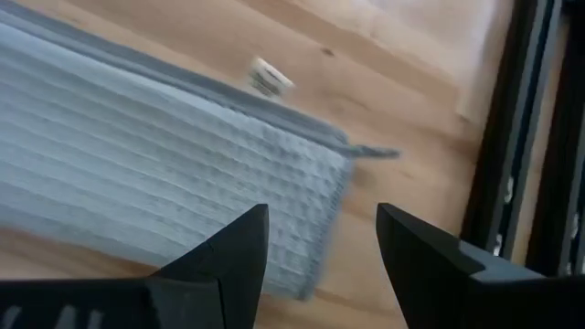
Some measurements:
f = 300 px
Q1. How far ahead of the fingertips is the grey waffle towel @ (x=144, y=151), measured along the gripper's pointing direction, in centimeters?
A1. 4.7 cm.

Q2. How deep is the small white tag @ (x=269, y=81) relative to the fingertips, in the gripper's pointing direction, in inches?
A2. 3.2 in.

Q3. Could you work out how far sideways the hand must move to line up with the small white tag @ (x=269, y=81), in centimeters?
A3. Left: 2.7 cm.

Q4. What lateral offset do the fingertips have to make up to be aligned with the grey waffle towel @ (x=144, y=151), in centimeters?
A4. Left: 8.8 cm.

